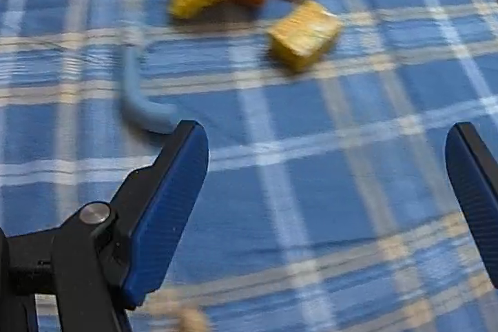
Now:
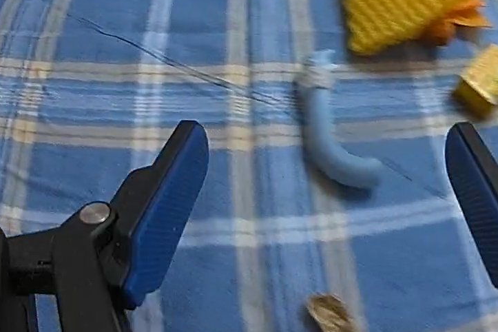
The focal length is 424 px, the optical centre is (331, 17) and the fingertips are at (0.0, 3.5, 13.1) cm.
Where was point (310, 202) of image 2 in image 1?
[121, 146]
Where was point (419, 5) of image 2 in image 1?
out of view
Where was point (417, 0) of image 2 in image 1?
out of view
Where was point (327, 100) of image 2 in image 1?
[136, 56]
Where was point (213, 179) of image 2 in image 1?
[44, 128]
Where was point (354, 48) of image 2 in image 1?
[173, 12]
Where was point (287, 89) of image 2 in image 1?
[112, 50]
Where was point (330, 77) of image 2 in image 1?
[145, 37]
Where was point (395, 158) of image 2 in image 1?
[202, 109]
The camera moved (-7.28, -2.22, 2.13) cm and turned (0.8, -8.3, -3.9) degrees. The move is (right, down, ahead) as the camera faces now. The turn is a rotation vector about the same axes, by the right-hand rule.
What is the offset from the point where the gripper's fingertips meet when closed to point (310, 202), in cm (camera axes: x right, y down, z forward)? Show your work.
In image 1: (121, 146)
Lens distortion: too large to triangulate
Estimated depth ≈ 18.0 cm
Right of the camera ≈ -1.0 cm
Down from the camera ≈ 8.4 cm
From the fingertips = (right, down, depth) − fingertips = (-1.0, 8.4, 18.0) − (0.0, 3.5, 13.1) = (-1.0, 4.9, 4.9) cm
Between the fingers? no
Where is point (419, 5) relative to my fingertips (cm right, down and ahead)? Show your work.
In image 1: out of view, so can't triangulate
Estimated depth ≈ 22.9 cm
Right of the camera = (x − centre x) × depth ÷ focal length = (419 − 331) × 22.9 ÷ 424 = 4.8 cm
Down from the camera = (y − centre y) × depth ÷ focal length = (5 − 17) × 22.9 ÷ 424 = -0.6 cm
From the fingertips = (right, down, depth) − fingertips = (4.8, -0.6, 22.9) − (0.0, 3.5, 13.1) = (4.8, -4.1, 9.8) cm
Between the fingers? no
